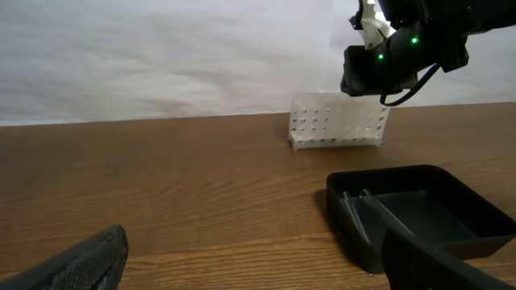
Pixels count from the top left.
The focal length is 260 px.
fingertips → the black tray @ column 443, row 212 ... 37.2 cm.
